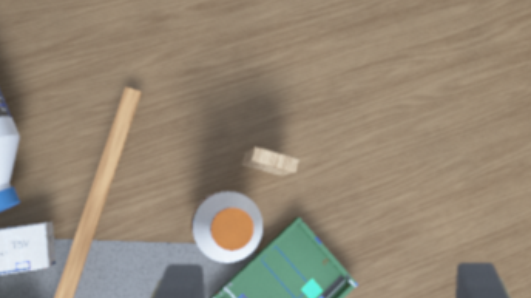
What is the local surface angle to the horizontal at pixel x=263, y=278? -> 0 degrees.
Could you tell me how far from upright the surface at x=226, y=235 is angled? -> 90 degrees.
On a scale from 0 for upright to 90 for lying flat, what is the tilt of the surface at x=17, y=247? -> 90 degrees.
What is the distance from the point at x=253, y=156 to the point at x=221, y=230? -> 9 cm.
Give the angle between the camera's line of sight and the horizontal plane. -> 82 degrees.
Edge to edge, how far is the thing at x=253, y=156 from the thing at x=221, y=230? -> 3 cm.
